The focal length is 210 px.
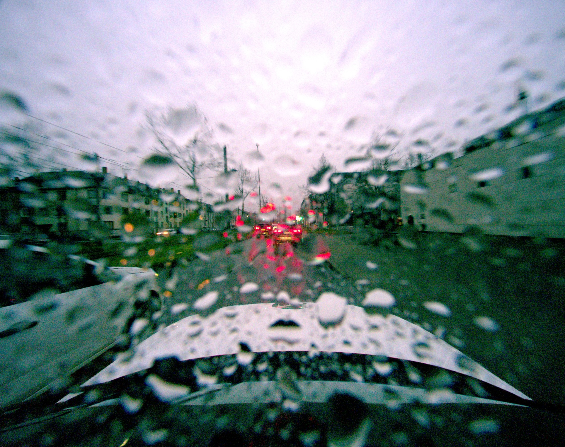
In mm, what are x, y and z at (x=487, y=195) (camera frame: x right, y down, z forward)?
(12533, -1658, 13198)

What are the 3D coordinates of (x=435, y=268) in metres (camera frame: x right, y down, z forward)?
(4.19, 1.29, 5.94)

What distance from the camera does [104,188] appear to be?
141ft

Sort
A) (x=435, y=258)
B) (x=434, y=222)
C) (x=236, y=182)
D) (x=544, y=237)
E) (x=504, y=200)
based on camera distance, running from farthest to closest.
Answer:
(x=236, y=182)
(x=434, y=222)
(x=504, y=200)
(x=544, y=237)
(x=435, y=258)

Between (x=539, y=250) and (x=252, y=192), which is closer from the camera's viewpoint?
(x=539, y=250)

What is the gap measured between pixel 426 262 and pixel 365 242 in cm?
652

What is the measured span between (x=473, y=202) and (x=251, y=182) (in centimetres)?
2124

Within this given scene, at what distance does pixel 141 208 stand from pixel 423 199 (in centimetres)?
6059

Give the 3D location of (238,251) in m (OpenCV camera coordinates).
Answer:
(-2.68, 1.60, 11.91)

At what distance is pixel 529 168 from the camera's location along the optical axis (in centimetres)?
1068

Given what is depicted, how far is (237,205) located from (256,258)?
5877 centimetres

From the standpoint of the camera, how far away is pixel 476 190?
45.7 feet

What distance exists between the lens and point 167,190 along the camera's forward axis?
28028mm

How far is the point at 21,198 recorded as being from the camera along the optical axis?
42202 mm

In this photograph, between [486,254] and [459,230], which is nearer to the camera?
[486,254]

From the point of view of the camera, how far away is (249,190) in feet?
85.6

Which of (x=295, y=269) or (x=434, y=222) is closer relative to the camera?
(x=295, y=269)

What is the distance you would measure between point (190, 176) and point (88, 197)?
44.1 meters

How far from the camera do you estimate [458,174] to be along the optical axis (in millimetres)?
15367

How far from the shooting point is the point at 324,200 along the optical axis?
103 feet

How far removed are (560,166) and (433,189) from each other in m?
8.43

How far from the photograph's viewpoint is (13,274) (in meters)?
1.61

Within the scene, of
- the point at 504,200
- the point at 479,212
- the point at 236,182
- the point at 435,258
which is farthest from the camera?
the point at 236,182
